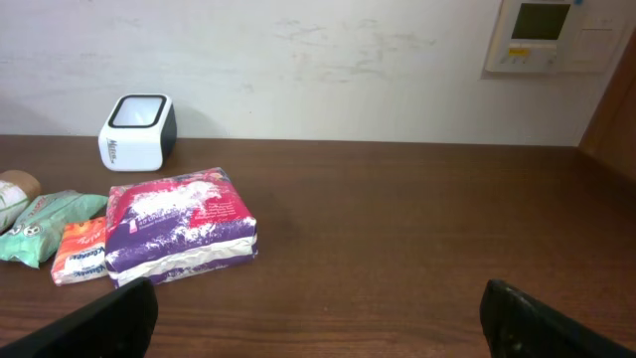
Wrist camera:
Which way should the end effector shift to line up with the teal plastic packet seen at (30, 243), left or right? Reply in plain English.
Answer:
With respect to the fingers, the teal plastic packet seen at (30, 243) is located on the left.
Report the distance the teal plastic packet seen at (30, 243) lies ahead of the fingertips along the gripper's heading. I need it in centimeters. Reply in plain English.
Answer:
Depth-wise, along the approach, the teal plastic packet seen at (30, 243) lies in front of the fingers by 17.5 centimeters.
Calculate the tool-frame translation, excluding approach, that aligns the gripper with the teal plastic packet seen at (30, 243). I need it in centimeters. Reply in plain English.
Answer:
The in-plane displacement from the gripper axis to the teal plastic packet seen at (30, 243) amounts to 27.0 centimeters left and 11.0 centimeters down.
